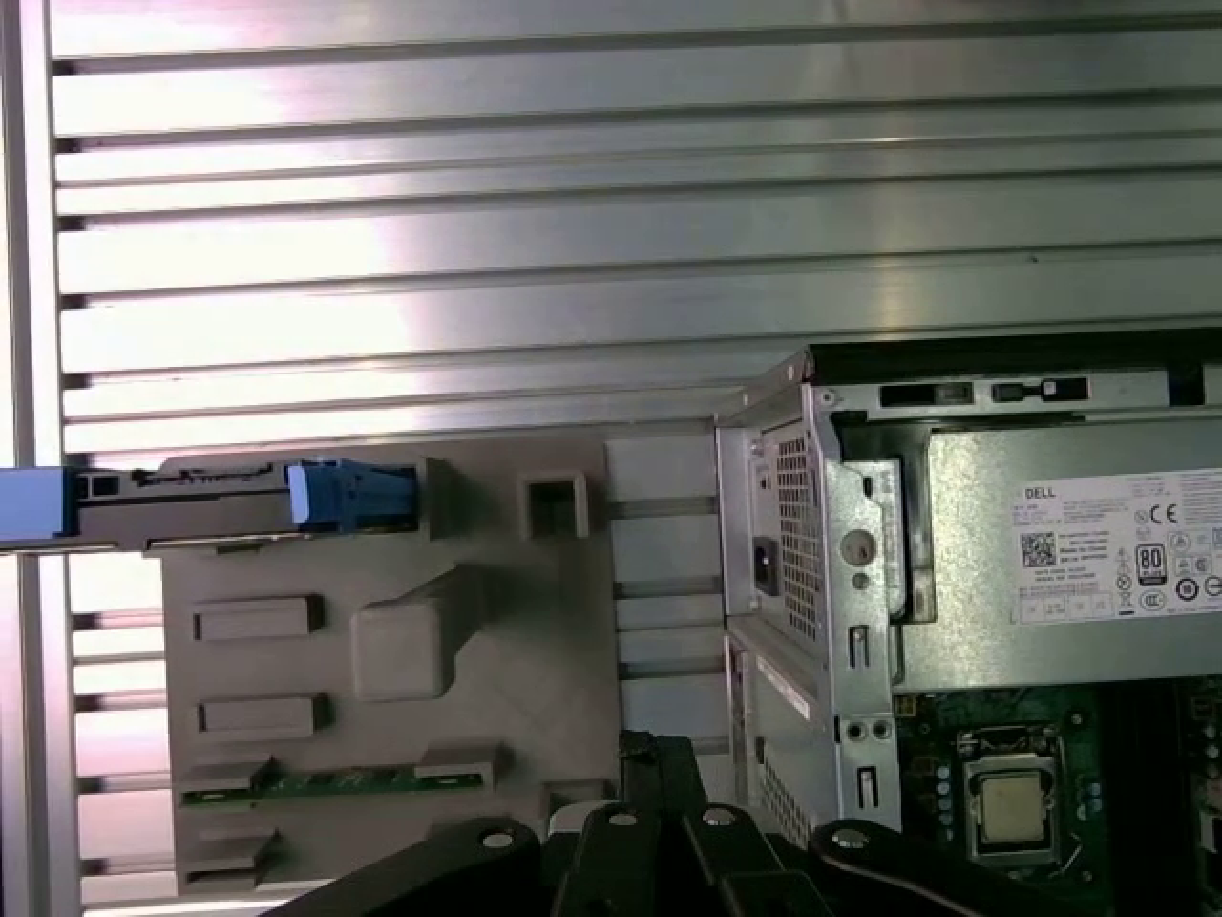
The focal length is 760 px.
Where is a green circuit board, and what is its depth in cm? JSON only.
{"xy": [1051, 725], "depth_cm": 35.8}
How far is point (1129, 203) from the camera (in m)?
0.39
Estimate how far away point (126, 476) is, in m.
0.22
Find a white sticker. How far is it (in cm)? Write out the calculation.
Location: (1127, 545)
Edges: (1114, 477), (1121, 618)
Span in the image = sqrt((1121 - 1114)**2 + (618 - 477)**2) = 141 px
Physical span ~ 4.2 cm
Depth = focal length * physical span / span in the image = 760 * 4.2 / 141 = 22.6 cm
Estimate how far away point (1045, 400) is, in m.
0.21
